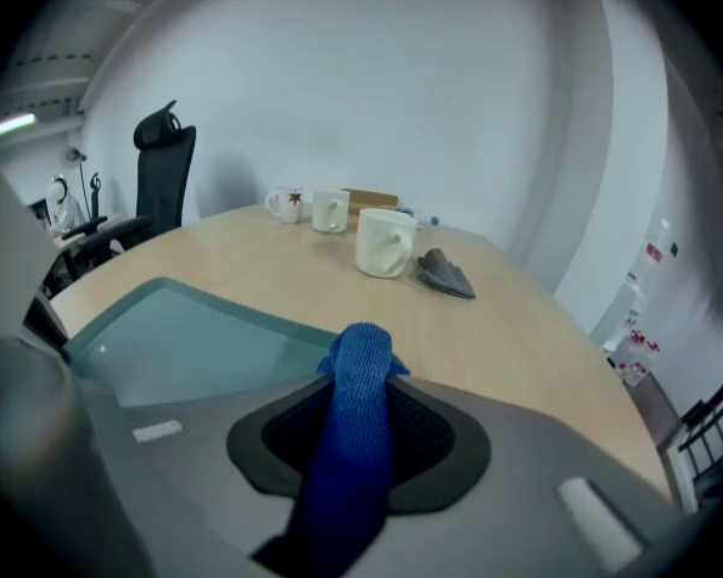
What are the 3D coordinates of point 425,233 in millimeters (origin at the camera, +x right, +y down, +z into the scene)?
(205, -180, 555)

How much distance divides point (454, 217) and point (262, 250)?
29.67 inches

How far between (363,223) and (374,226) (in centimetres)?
2.3

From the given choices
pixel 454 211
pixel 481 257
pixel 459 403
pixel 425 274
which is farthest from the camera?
pixel 454 211

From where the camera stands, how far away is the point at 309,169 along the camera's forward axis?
0.718 meters

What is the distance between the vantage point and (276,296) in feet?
0.694

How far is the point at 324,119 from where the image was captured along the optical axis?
0.592m

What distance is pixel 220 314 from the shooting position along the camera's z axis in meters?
0.170

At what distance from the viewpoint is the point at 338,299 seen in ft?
0.727

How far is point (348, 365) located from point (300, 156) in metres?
0.911

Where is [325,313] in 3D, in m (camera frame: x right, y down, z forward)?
(-0.039, 0.027, 0.198)

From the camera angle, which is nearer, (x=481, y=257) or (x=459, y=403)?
(x=459, y=403)

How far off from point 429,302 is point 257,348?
0.208 m

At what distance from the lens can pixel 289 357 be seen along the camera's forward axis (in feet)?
0.476

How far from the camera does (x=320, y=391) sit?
0.273 ft

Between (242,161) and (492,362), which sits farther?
(242,161)

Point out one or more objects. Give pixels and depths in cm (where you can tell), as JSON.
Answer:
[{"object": "tray", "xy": [173, 334]}, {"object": "blue cloth", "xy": [360, 394], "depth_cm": 8.4}]

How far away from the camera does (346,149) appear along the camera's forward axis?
0.651 metres
